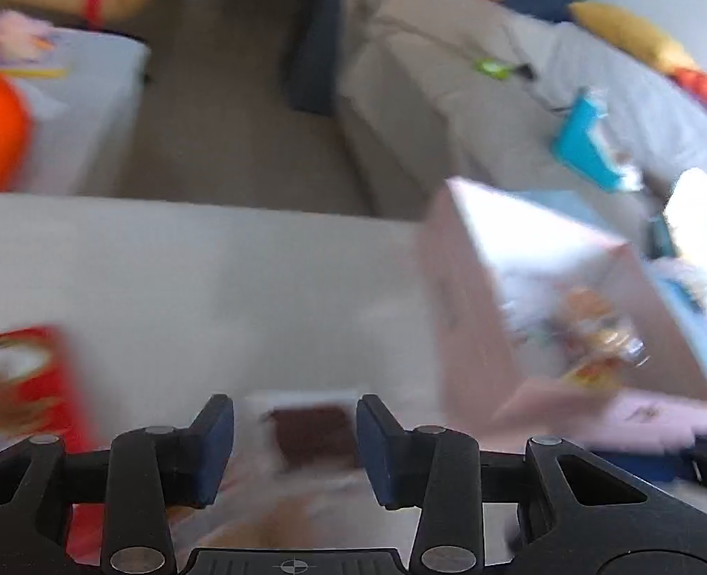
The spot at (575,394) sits 0.26 metres from the camera.
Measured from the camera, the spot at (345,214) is 1.47 metres away.
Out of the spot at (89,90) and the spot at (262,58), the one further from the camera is the spot at (262,58).
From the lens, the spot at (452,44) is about 1.53 metres away.
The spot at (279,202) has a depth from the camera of 1.41 metres.
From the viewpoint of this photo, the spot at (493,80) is 1.42 metres away.
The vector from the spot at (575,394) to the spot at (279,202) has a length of 1.23 metres.
